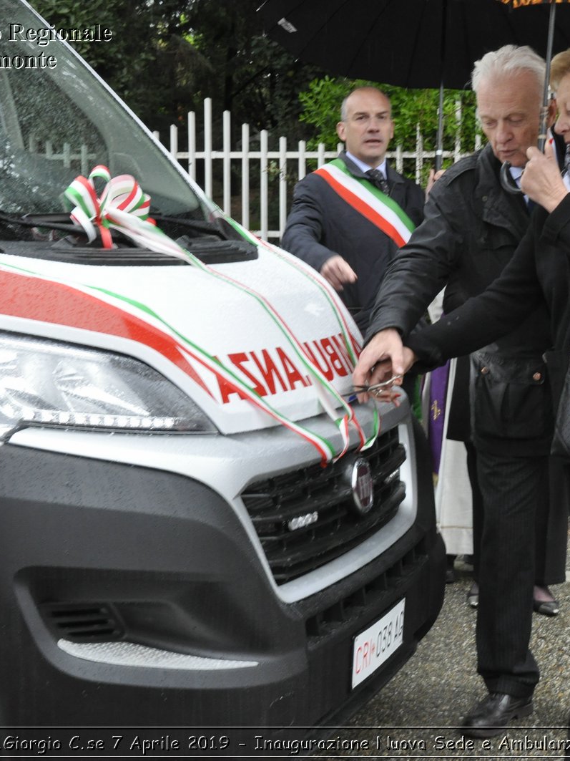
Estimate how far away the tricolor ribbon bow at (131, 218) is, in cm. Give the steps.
Edge pixels: (64, 191), (198, 260)
Real size ≈ 35.2 cm
Apparent size = √((198 − 64)² + (260 − 191)²) = 151 px
Focal length ≈ 1110 px
Depth = focal length × real size ÷ apparent size = 1110 × 35.2 ÷ 151 = 258.8 cm
